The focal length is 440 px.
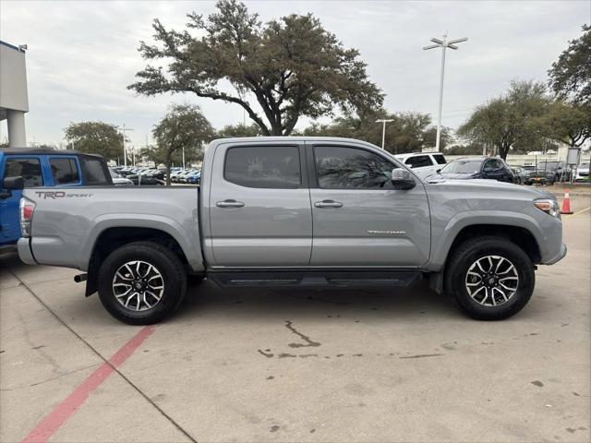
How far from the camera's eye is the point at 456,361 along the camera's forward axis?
361 cm

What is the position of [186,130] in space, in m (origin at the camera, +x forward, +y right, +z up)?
(36.09, -9.07, 7.54)

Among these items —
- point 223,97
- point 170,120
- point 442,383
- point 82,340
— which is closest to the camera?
point 442,383

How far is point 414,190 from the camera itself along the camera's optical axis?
14.4ft

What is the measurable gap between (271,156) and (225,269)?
1246 millimetres

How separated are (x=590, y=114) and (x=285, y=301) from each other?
28178 mm

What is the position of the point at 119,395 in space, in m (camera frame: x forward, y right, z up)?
(3.17, -1.28, -1.27)

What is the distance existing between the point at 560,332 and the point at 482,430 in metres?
2.10

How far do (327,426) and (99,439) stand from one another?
140 centimetres

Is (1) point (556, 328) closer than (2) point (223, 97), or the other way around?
(1) point (556, 328)

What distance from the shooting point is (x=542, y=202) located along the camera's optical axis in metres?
4.45

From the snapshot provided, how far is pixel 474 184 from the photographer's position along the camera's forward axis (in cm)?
452

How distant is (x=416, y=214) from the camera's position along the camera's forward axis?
4344mm

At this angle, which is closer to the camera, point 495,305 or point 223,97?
point 495,305

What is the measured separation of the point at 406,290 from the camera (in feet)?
18.6

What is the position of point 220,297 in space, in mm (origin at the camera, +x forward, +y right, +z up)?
(5449, -942, -954)

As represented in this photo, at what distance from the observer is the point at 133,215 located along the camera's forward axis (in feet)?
14.2

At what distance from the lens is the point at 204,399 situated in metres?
3.08

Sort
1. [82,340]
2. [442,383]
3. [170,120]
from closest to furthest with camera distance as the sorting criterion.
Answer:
1. [442,383]
2. [82,340]
3. [170,120]

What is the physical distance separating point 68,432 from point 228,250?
2.06 metres

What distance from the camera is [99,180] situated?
854cm

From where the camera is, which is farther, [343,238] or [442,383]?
[343,238]

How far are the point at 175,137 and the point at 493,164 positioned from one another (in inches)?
1062
